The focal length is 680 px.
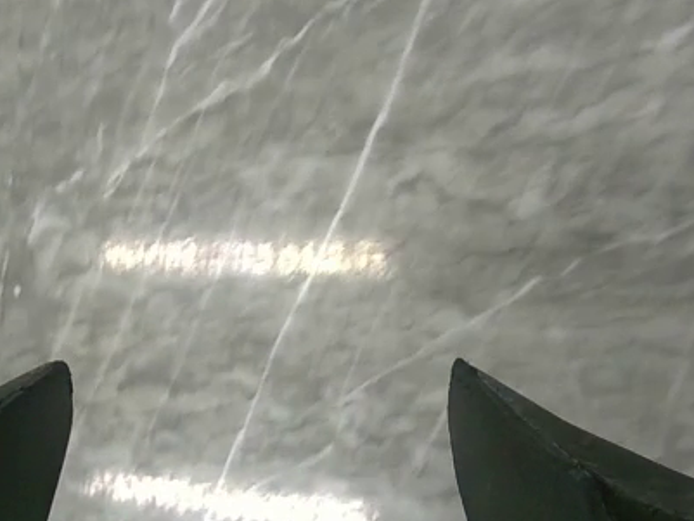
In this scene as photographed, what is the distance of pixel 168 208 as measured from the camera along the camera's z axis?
31.0 cm

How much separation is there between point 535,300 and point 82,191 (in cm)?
21.4

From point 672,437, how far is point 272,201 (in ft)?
0.588

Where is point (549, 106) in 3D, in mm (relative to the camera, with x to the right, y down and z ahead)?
(77, -59, 274)

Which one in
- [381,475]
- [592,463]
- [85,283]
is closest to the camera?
[592,463]

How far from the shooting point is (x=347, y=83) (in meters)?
0.295

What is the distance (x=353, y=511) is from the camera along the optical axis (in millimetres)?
274

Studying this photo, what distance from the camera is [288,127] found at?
0.300 metres

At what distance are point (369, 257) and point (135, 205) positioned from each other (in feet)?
0.379

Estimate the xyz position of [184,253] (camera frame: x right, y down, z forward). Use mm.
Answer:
(-74, -3, 306)

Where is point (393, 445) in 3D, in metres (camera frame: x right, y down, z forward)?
(0.018, 0.075, 0.273)

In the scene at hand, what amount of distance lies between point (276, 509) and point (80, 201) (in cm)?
17.3

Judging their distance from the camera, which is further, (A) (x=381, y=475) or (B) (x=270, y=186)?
(B) (x=270, y=186)

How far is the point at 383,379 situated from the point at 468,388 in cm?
14.3

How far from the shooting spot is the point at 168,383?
11.84 inches

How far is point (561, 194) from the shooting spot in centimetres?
26.9

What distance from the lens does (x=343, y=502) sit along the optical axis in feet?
0.902

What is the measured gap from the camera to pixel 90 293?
31.6 centimetres

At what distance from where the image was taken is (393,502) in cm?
27.0

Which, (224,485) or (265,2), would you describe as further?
(265,2)

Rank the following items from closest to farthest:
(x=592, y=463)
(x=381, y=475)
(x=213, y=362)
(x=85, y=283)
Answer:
1. (x=592, y=463)
2. (x=381, y=475)
3. (x=213, y=362)
4. (x=85, y=283)

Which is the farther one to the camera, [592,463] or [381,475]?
[381,475]

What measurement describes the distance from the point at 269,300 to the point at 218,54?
11.6cm
